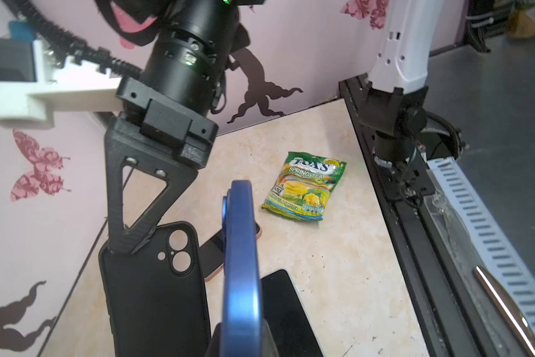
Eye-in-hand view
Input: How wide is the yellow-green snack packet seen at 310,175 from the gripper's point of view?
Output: ~11.3 centimeters
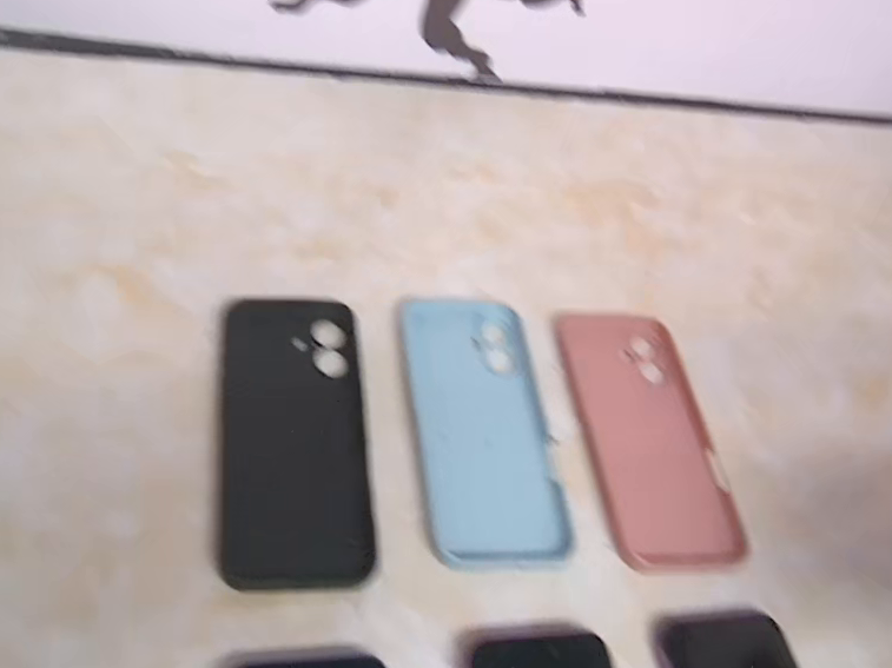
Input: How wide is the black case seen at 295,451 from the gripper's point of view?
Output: ~7.2 centimeters
